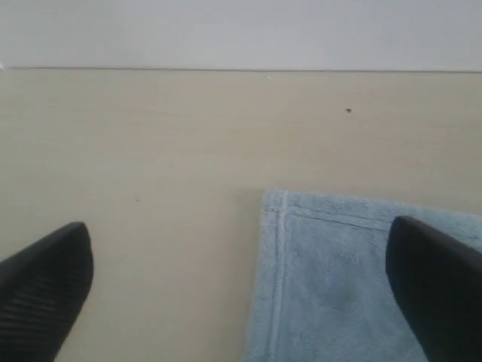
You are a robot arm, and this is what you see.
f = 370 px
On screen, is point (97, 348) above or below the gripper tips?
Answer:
In the photo, point (97, 348) is below the gripper tips.
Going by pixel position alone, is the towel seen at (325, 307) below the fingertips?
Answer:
Yes.
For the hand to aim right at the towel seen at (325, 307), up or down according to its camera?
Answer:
Go down to aim at the towel.
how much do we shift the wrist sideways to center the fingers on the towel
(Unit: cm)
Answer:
6.2 cm right, more or less.
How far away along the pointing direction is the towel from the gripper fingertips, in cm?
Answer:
Close to 12.2 cm.
